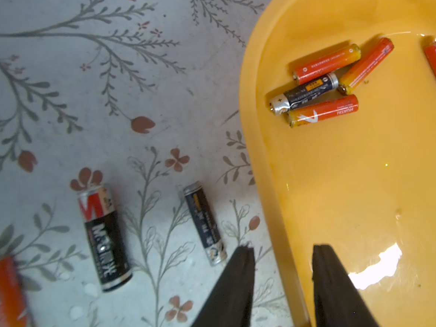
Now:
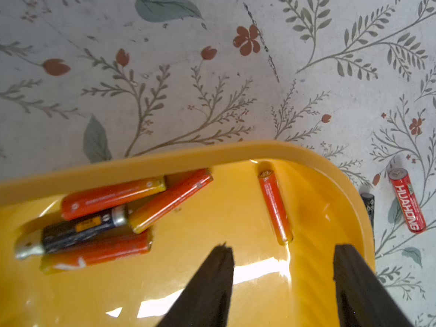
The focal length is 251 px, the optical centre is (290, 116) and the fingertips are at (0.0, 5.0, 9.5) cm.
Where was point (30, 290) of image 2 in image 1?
[282, 142]
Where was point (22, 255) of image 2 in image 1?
[276, 109]
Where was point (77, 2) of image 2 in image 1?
out of view
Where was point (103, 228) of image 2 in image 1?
[324, 89]
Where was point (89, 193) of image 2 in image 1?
[310, 58]
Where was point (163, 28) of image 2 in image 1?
out of view
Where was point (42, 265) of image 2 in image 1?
[290, 119]
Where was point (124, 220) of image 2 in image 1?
[338, 82]
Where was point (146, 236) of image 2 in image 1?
[356, 94]
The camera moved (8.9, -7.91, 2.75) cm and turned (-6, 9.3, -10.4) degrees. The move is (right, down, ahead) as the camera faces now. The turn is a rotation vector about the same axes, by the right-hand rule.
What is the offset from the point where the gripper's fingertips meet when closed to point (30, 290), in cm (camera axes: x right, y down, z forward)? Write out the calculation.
In image 1: (282, 142)
Lens distortion: small
With the camera's turn undone = (282, 142) rotated by (6, -9.3, 10.4) degrees = (239, 110)
Parallax in x = 239 - 30 = 209 px
Pixels from centre = 239 - 290 = -51 px
Depth = (focal length × move right - pixels from centre × move ahead) / parallax = (251 × 8.9 - (-51) × 2.75) / 209 = (2233.9 - (-140.25)) / 209 = 2374.15 / 209 = 11.4 cm
Right of the camera ≈ -11.9 cm
Down from the camera ≈ 7.5 cm
From the fingertips = (right, down, depth) - fingertips = (-11.9, 7.5, 11.4) - (0.0, 5.0, 9.5) = (-11.9, 2.5, 1.9) cm
Would the fingertips close on that exact spot? no
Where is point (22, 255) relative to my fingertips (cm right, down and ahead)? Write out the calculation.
In image 1: (276, 109)
Lens distortion: small
With the camera's turn undone = (276, 109) rotated by (6, -9.3, 10.4) degrees = (238, 76)
Parallax in x = 238 - 22 = 216 px
Pixels from centre = 238 - 290 = -52 px
Depth = (focal length × move right - pixels from centre × move ahead) / parallax = (251 × 8.9 - (-52) × 2.75) / 216 = (2233.9 - (-143)) / 216 = 2376.9 / 216 = 11.0 cm
Right of the camera ≈ -11.8 cm
Down from the camera ≈ 5.8 cm
From the fingertips = (right, down, depth) - fingertips = (-11.8, 5.8, 11.0) - (0.0, 5.0, 9.5) = (-11.8, 0.8, 1.5) cm
Would the fingertips close on that exact spot? no
